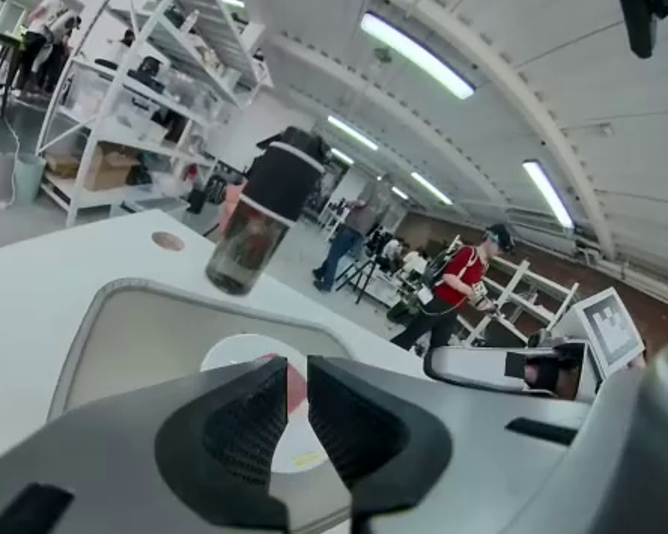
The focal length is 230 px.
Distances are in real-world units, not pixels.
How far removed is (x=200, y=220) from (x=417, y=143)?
4052 millimetres

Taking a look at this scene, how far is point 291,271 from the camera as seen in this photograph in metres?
2.813

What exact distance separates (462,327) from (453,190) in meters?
3.054

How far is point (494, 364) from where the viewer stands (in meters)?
0.163

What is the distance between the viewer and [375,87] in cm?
296.0

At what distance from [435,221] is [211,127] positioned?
5.282 metres

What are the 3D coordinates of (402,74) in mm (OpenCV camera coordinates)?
(989, -2454, 2371)

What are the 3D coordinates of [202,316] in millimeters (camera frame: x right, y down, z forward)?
(-156, 64, 246)

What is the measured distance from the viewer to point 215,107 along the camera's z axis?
5.873 feet

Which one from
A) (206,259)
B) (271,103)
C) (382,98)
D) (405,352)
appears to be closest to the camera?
(206,259)

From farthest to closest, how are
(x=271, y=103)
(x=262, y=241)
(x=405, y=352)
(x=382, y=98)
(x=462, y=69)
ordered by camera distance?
(x=271, y=103), (x=382, y=98), (x=462, y=69), (x=405, y=352), (x=262, y=241)

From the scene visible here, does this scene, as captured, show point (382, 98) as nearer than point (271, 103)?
Yes

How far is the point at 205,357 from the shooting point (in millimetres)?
204

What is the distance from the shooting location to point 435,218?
5549 mm

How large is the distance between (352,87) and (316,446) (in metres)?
4.068

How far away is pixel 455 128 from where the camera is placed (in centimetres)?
290.8

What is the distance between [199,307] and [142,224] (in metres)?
0.207

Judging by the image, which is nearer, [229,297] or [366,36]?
[229,297]

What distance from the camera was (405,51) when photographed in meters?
1.541

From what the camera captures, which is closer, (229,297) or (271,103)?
(229,297)

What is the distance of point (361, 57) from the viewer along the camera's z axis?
7.873ft

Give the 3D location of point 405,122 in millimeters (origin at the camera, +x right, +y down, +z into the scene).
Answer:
(1212, -2262, 3216)

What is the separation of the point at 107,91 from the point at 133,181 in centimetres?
86.0
